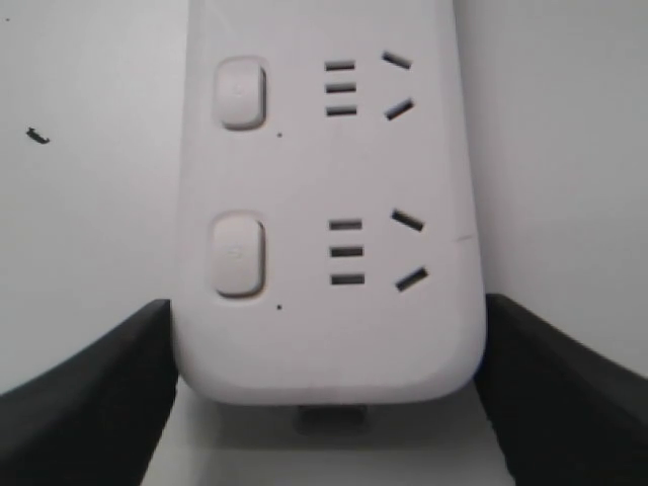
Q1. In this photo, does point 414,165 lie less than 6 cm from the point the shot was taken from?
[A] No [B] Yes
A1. [A]

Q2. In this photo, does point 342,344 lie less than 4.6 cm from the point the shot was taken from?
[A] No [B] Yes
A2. [A]

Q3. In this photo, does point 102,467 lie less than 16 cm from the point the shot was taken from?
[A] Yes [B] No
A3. [A]

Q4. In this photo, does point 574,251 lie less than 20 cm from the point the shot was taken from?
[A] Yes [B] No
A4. [A]

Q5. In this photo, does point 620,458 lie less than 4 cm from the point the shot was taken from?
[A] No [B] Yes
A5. [A]

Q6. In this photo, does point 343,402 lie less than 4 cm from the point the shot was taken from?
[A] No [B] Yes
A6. [A]

